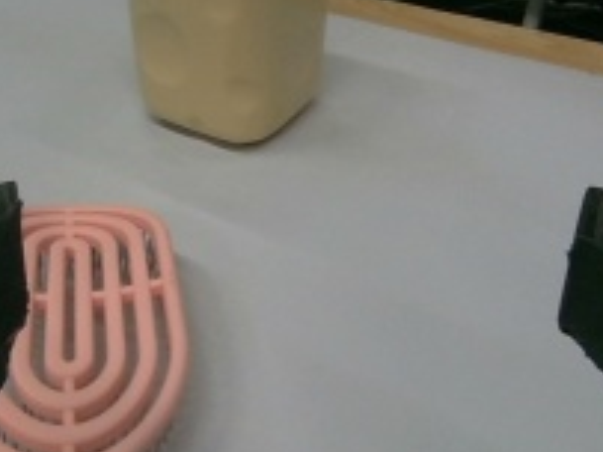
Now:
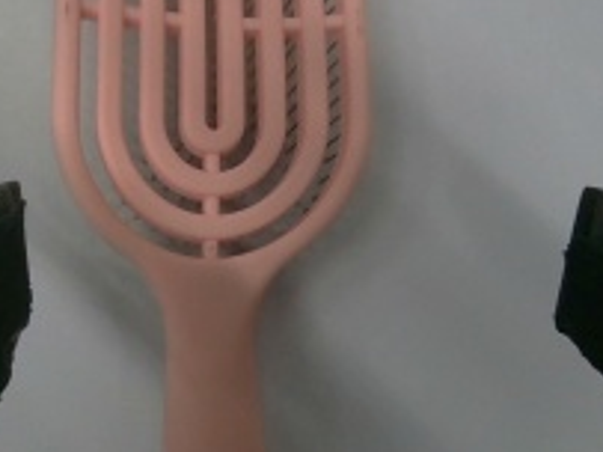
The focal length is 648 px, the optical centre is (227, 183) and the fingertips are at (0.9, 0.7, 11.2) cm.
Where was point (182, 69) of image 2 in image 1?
[47, 327]
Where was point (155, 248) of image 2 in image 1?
out of view
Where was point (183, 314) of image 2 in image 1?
out of view
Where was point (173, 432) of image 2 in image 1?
out of view
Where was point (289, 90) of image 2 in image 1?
[127, 331]
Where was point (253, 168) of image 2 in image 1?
[102, 384]
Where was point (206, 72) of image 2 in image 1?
[64, 329]
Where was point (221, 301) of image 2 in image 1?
out of view
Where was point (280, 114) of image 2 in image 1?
[121, 346]
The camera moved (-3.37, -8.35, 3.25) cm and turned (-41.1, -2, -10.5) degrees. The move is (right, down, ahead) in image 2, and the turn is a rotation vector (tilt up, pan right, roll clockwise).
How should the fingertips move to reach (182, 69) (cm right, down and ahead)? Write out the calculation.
Same point in image 1: (47, 327)
Lens distortion: small
Corrected for the turn = (47, 327) rotated by (41.1, 2, 10.5) degrees = (72, -207)
Disparity in y = -207 - 69 = -276 px
Pixels from centre = -207 - 183 = -390 px
Depth = (focal length * move down - pixels from centre * move ahead) / disparity = (648 * (-8.35) - (-390) * 3.25) / (-276) = (-5410.8 - (-1267.5)) / (-276) = -4143.3 / (-276) = 15.0 cm
Right of the camera = (x - centre x) * depth / focal length = (182 - 227) * 15.0 / 648 = -1.0 cm
Down from the camera = (y - centre y) * depth / focal length = (69 - 183) * 15.0 / 648 = -2.6 cm
Offset = (right, down, depth) - fingertips = (-1.0, -2.6, 15.0) - (0.9, 0.7, 11.2) = (-1.9, -3.3, 3.8) cm
Between the fingers? no
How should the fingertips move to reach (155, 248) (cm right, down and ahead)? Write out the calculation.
Same point in image 1: out of view, so can't triangulate
Estimated depth: about 14.8 cm
Right of the camera = (x - centre x) * depth / focal length = (155 - 227) * 14.8 / 648 = -1.6 cm
Down from the camera = (y - centre y) * depth / focal length = (248 - 183) * 14.8 / 648 = 1.5 cm
Offset = (right, down, depth) - fingertips = (-1.6, 1.5, 14.8) - (0.9, 0.7, 11.2) = (-2.5, 0.8, 3.6) cm
Between the fingers? no
